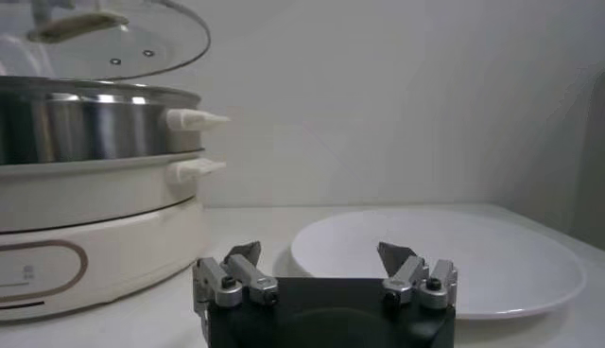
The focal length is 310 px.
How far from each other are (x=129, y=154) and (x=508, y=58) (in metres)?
0.689

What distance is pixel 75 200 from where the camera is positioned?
0.283 metres

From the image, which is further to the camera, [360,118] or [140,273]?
[360,118]

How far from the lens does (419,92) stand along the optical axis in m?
0.630

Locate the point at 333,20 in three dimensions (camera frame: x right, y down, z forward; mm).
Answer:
(53, -302, 602)

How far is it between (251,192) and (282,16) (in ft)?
1.182

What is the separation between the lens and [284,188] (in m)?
0.670

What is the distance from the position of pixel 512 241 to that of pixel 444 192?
0.921ft

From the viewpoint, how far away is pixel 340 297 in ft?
0.490

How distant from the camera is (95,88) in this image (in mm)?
284

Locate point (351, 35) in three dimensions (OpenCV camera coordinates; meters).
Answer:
(0.089, -0.275, 0.608)

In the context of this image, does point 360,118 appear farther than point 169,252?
Yes

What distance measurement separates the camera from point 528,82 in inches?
24.48

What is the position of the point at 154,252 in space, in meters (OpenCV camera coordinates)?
(-0.165, 0.084, 0.335)

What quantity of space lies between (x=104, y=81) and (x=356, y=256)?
0.336m

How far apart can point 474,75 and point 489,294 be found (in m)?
0.483

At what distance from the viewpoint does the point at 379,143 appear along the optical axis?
65.1cm

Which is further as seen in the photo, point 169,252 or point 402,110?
point 402,110

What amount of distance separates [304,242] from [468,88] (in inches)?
18.92

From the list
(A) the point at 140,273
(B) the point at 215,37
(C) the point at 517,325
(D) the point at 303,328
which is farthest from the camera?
(B) the point at 215,37

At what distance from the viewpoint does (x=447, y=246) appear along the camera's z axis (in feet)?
1.387

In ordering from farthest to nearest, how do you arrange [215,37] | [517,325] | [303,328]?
[215,37], [517,325], [303,328]

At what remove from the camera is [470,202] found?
0.674 m
